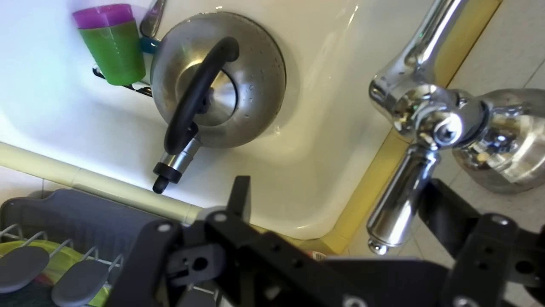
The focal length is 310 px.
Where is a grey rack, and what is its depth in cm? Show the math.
Pixel: (81, 213)
Edges: (73, 242), (87, 193)
Apparent size = sqrt((87 - 73)^2 + (242 - 193)^2) = 51 px
True size ≈ 6.0 cm
Distance = focal length * true size / apparent size = 310 * 6.0 / 51 = 36.5 cm
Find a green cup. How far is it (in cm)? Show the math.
Pixel: (115, 53)
Edges: (107, 27), (119, 85)
Apparent size = sqrt((119 - 107)^2 + (85 - 27)^2) = 59 px
True size ≈ 8.4 cm
Distance = focal length * true size / apparent size = 310 * 8.4 / 59 = 44.1 cm
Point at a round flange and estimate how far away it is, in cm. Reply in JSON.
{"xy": [511, 145], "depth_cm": 18.8}
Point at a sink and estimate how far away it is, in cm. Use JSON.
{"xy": [317, 183], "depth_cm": 46.7}
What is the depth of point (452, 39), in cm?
30.6
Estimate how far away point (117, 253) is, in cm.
37.8
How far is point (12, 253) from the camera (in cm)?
32.3
